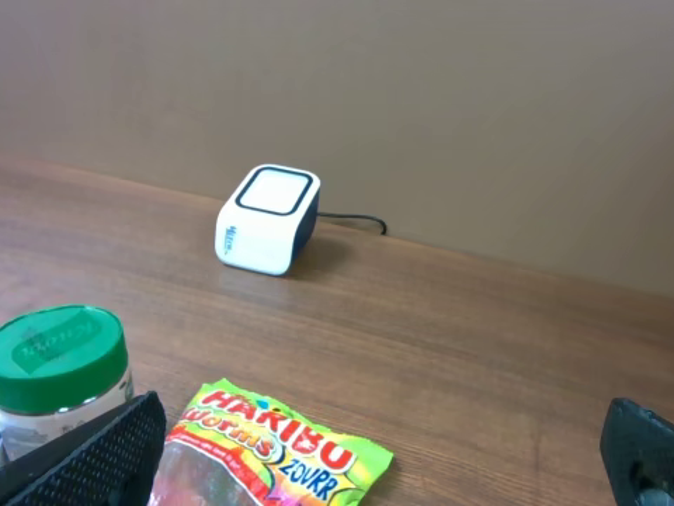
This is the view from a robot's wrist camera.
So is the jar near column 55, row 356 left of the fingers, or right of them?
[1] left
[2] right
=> [1]
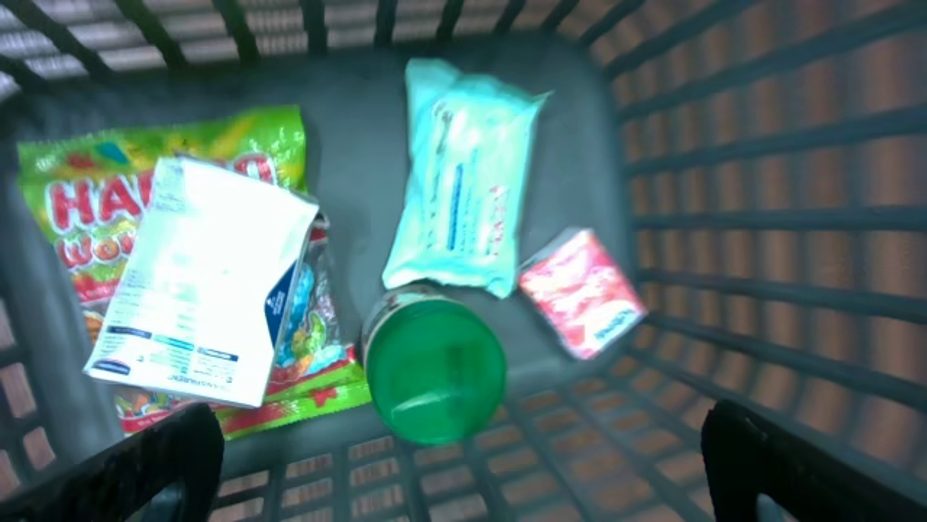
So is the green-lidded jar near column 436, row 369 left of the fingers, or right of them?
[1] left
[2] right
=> [1]
